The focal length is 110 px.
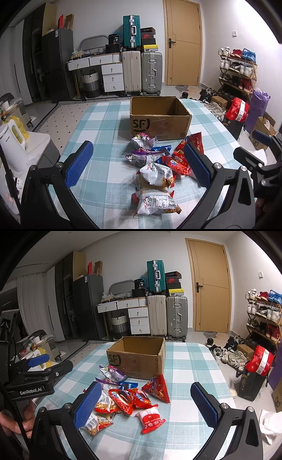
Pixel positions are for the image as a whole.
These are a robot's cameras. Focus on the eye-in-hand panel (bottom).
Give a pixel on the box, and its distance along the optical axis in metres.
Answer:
(137, 361), 0.398 metres

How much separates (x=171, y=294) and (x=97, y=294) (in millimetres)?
1643

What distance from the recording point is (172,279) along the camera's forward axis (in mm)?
1792

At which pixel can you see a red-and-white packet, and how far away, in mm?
(150,420), 249 mm

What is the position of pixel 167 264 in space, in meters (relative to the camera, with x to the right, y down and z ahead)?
(0.485, -2.001, 1.827)

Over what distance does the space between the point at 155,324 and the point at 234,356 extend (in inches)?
63.28

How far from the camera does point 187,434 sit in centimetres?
21.3

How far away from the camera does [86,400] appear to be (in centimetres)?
7.4

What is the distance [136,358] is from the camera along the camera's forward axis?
39.3 centimetres

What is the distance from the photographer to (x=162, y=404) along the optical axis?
0.321 metres

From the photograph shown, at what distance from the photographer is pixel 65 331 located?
8.675 ft

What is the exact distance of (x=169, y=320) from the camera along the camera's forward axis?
81.07 inches

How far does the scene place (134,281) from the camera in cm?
180.0

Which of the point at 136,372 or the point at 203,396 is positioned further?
the point at 136,372

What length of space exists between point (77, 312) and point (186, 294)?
2.631 metres

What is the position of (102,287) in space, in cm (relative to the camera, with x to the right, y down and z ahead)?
(-105.7, -157.5, 214.7)

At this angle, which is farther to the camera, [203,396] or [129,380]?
[129,380]

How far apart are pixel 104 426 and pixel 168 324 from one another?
211.4 cm
